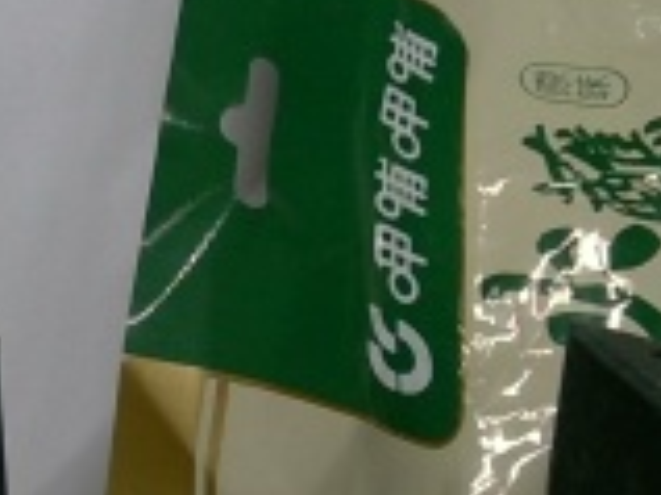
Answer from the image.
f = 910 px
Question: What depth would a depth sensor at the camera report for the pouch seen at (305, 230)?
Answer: Its depth is about 4.8 in.

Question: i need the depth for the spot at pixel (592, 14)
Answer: It's 6.6 in away.

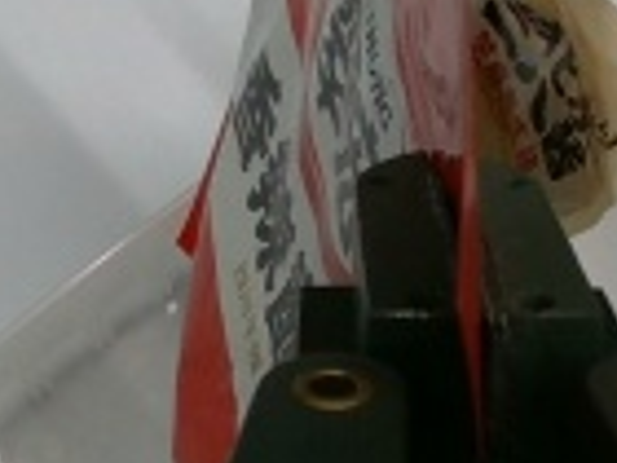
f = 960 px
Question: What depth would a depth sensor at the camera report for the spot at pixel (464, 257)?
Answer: Its depth is about 3.5 in.

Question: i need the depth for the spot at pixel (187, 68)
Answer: It's 14.4 in away.

